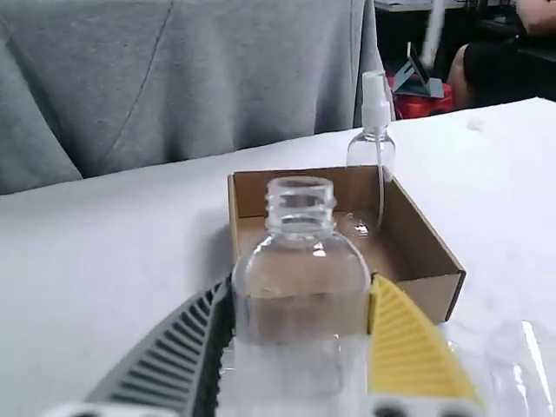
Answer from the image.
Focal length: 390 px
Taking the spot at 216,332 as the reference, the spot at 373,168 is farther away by twenty-one centimetres.
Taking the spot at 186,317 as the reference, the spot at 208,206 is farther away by thirty centimetres.
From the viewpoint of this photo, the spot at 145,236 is thirty-six centimetres away.
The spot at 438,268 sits twenty-seven centimetres from the camera.
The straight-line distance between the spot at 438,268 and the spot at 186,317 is twenty-one centimetres.
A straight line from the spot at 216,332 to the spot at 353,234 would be twenty-five centimetres long.
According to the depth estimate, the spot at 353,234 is thirty-four centimetres from the camera.
